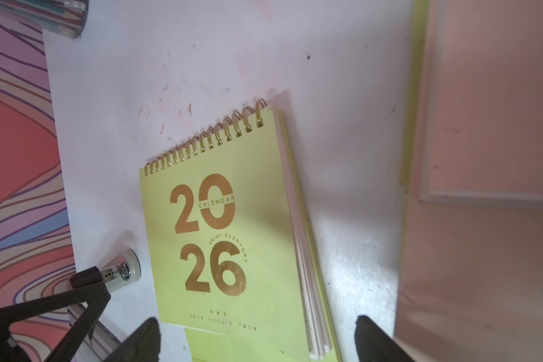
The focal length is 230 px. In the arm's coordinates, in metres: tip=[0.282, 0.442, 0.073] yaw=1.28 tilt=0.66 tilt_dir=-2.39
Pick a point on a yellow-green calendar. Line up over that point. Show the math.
Yellow-green calendar: at (220, 226)
Where the gripper would land: (303, 284)
Gap right in the image ~ -0.062 m
Gap up in the image ~ 0.024 m
Image right, in the arm's axes = (cos(yaw), sin(yaw)) = (cos(1.28), sin(1.28)) = (0.287, 0.958)
Image up, in the arm's axes = (-sin(yaw), cos(yaw)) = (-0.958, 0.287)
Move = gap right * image right + gap up * image up = -0.062 * (0.287, 0.958) + 0.024 * (-0.958, 0.287) = (-0.041, -0.053) m
New position = tip + move = (0.282, 0.442) + (-0.041, -0.053) = (0.241, 0.389) m
Length of the move = sqrt((-0.041)**2 + (-0.053)**2) = 0.067 m
Lined up to begin with (within 0.02 m)? 0.067 >= 0.02, so no
